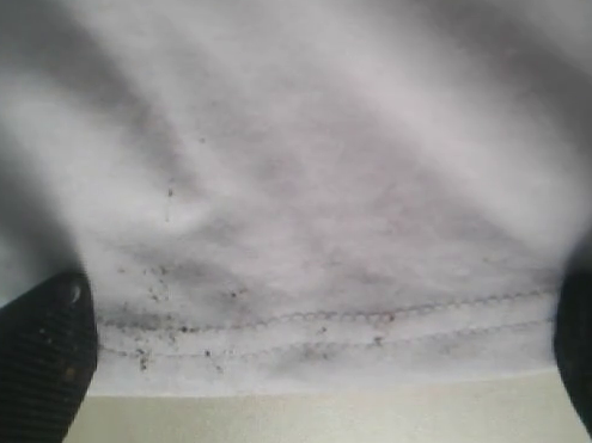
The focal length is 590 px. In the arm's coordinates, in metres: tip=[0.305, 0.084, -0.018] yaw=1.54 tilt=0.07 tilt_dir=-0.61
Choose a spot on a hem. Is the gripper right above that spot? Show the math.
Hem: at (328, 325)
Spot straight below the gripper: (333, 308)
Offset right in the picture ≈ -0.001 m
Offset up in the picture ≈ -0.004 m
Picture right, in the arm's axes = (cos(yaw), sin(yaw)) = (cos(1.54), sin(1.54)) = (0.031, 1.000)
Picture up, in the arm's axes = (-sin(yaw), cos(yaw)) = (-1.000, 0.031)
Move = offset right × picture right + offset up × picture up = -0.001 × (0.031, 1.000) + (-0.004) × (-1.000, 0.031) = (0.004, -0.001) m
New position = tip + move = (0.305, 0.084) + (0.004, -0.001) = (0.309, 0.083) m
Length of the move = √(0.004² + (-0.001)²) = 0.004 m
Lined up (within 0.02 m)? 0.004 < 0.02, so yes
